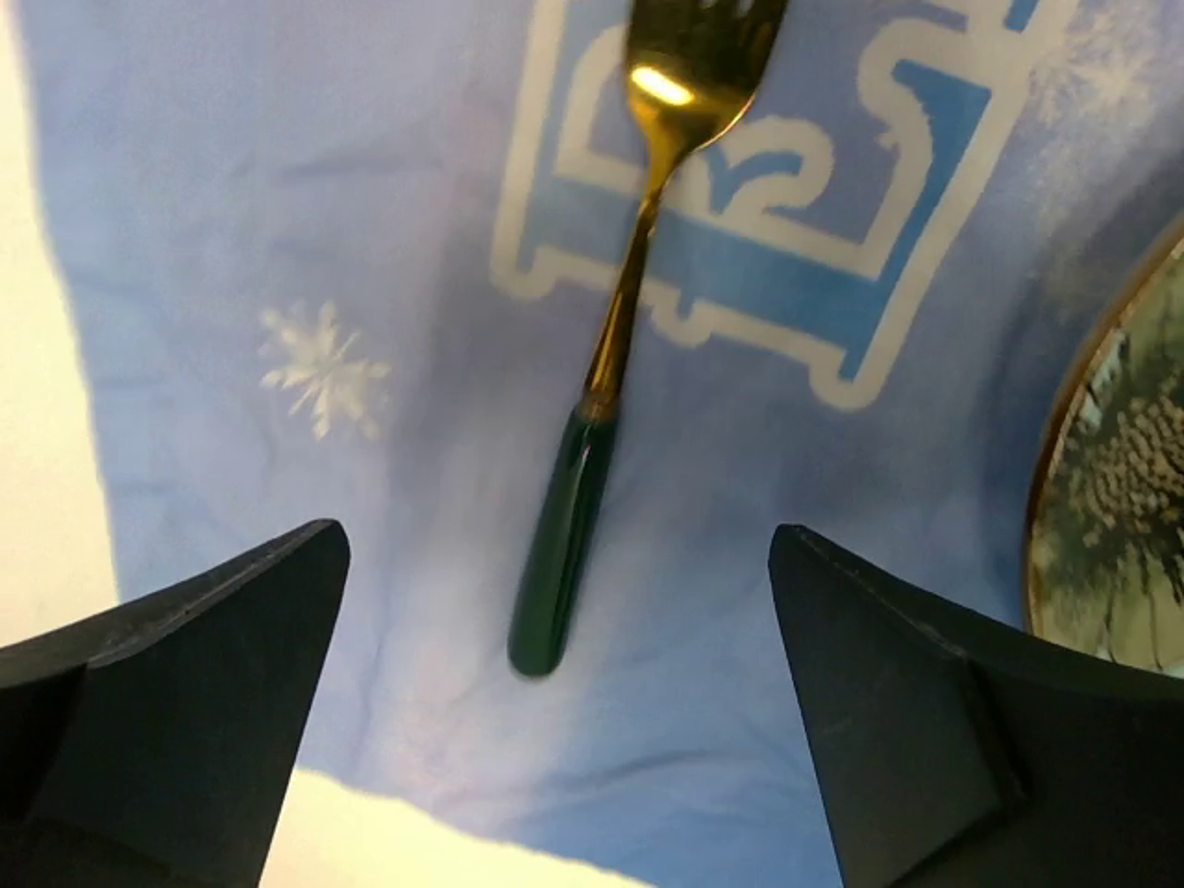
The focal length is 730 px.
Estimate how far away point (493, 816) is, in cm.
24.4
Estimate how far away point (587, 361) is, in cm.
14.8
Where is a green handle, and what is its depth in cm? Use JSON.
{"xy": [552, 572], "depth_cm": 17.7}
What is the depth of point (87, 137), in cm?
14.7
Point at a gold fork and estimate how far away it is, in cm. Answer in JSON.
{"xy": [696, 54], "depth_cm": 11.6}
